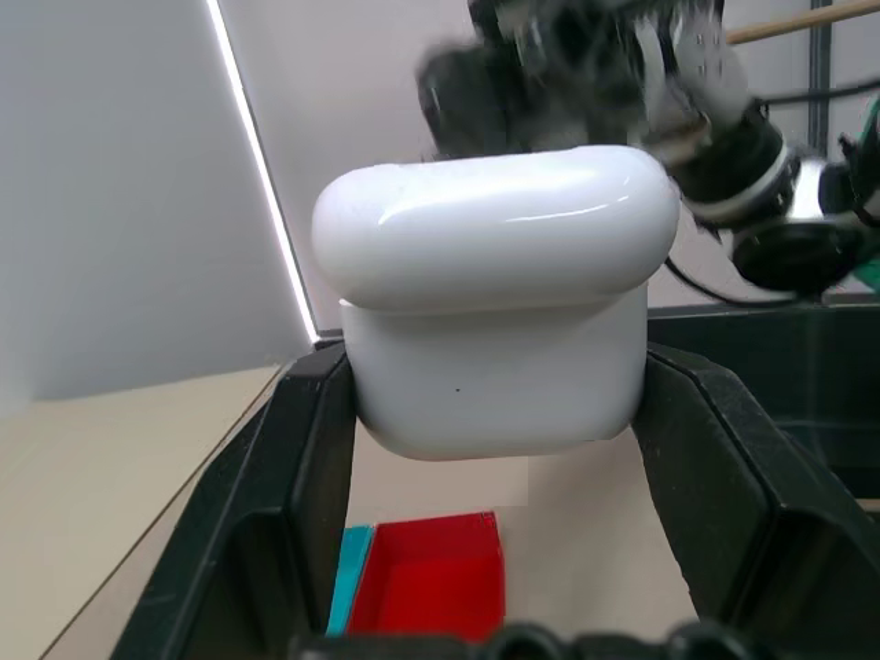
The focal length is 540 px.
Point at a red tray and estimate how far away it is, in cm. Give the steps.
Pixel: (432, 580)
Edge pixels: (362, 576), (503, 576)
Apparent size = 503 - 362 = 141 px
Actual size ≈ 8.2 cm
Distance = focal length · actual size / apparent size = 540 · 8.2 / 141 = 31.4 cm
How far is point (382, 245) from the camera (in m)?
0.072
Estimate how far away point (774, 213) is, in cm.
30.2
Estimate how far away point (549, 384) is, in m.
0.088
